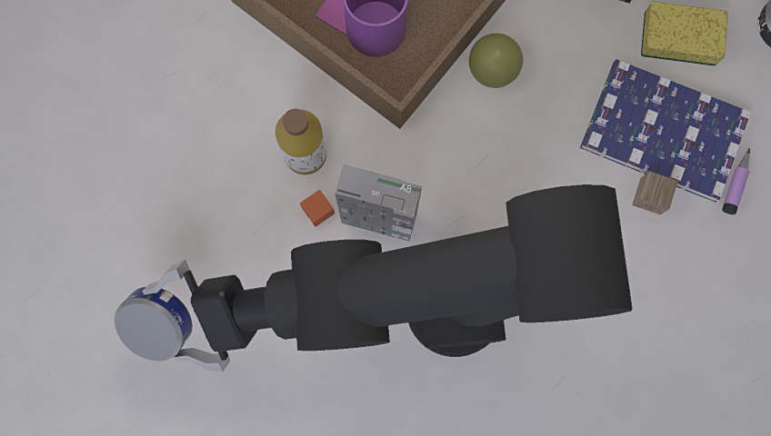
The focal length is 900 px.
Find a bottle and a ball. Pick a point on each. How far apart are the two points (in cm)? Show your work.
Bottle: at (301, 141), depth ≈ 109.1 cm
Ball: at (495, 60), depth ≈ 116.8 cm
Offset across the image ≈ 27.1 cm
Depth offset = 116.8 - 109.1 = 7.7 cm
Straight-line distance = √(offset across the image² + depth offset²) = √(27.1² + 7.7²) = 28.2 cm
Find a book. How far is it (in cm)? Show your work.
Pixel: (665, 130)
Edge pixels: (597, 104), (734, 157)
Size in the image = √((734 - 597)² + (157 - 104)²) = 147 px
Actual size ≈ 19.4 cm
Depth = focal length · actual size / size in the image = 900 · 19.4 / 147 = 118.8 cm
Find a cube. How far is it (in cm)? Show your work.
Pixel: (655, 193)
Edge pixels: (637, 187), (672, 198)
Size in the image = √((672 - 637)² + (198 - 187)²) = 37 px
Actual size ≈ 4.6 cm
Depth = focal length · actual size / size in the image = 900 · 4.6 / 37 = 111.9 cm
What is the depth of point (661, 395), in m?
1.15
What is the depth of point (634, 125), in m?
1.21
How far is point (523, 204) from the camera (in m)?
0.76
